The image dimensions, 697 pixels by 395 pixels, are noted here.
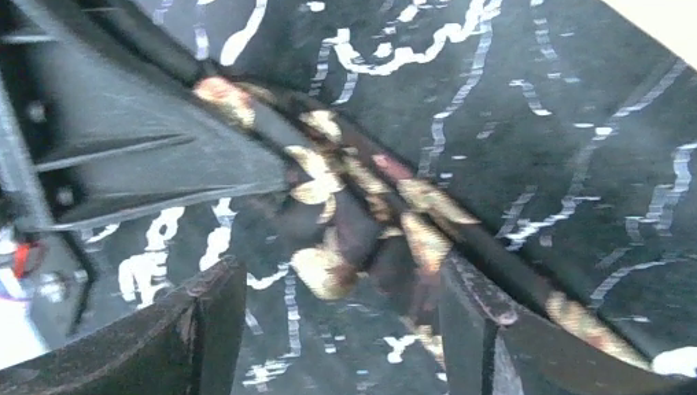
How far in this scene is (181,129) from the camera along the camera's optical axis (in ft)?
0.623

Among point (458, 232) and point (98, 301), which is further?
point (98, 301)

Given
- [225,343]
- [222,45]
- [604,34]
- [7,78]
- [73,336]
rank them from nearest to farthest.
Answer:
[225,343] < [604,34] < [7,78] < [222,45] < [73,336]

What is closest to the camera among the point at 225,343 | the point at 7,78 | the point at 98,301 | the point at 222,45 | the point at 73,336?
the point at 225,343

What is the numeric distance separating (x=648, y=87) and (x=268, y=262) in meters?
0.164

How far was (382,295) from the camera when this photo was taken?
218 millimetres

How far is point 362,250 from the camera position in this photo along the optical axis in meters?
0.186

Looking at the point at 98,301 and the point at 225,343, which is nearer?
the point at 225,343

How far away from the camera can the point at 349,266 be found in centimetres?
18.8

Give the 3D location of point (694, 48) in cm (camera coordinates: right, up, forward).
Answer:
(8.2, 3.5, 13.7)

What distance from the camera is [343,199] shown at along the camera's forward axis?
7.51 inches

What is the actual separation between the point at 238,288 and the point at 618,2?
11.7 cm

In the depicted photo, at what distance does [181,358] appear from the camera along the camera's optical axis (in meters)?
0.098

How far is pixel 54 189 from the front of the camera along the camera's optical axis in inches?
7.56

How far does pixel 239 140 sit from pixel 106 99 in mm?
42

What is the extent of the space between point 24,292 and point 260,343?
24.7 cm

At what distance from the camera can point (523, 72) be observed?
0.545 ft

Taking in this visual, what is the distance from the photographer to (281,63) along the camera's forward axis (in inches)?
8.84

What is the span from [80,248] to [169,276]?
94 millimetres

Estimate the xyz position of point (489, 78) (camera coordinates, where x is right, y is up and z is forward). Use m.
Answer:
(0.041, 0.035, 0.173)

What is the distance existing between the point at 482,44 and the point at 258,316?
15.7 cm

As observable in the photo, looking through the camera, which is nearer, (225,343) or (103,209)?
(225,343)

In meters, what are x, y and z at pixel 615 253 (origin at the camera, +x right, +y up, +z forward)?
(0.073, -0.015, 0.160)
